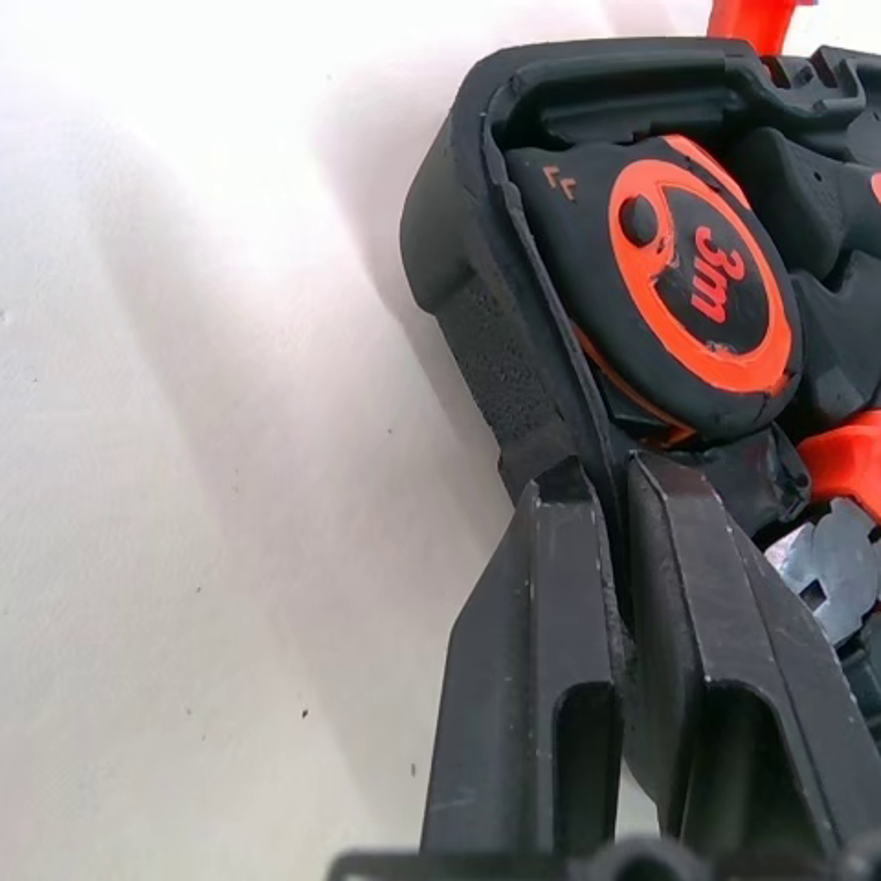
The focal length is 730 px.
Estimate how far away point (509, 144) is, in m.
0.11
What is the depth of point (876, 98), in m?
0.19
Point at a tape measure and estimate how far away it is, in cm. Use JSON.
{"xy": [687, 283], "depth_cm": 11.5}
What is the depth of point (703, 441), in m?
0.11
